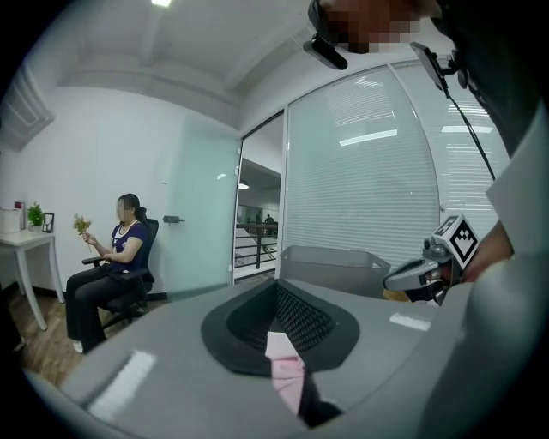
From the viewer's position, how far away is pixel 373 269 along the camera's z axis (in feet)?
0.994

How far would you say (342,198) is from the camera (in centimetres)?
83.9

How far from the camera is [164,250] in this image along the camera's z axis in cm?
126.4

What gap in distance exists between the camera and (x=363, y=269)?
0.315 m

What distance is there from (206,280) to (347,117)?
2.452 m

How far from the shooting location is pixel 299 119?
112.4cm

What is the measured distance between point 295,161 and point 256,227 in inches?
61.67

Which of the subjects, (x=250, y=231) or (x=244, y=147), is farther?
(x=250, y=231)

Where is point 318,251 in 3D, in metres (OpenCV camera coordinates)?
(0.222, 0.170, 0.609)

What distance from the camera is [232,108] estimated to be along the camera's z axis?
188.0 centimetres

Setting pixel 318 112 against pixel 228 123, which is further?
pixel 228 123

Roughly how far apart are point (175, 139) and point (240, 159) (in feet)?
3.261

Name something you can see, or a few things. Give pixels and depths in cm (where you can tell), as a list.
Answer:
- basket [334,266]: 34.5 cm
- white side table [25,246]
- office chair [136,276]

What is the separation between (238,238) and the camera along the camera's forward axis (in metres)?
2.334

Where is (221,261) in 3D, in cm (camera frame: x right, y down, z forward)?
(-77.0, 65.0, 179.6)

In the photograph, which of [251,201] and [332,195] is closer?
[332,195]

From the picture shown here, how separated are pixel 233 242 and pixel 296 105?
6.502ft

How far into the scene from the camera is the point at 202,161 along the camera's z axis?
154.8cm
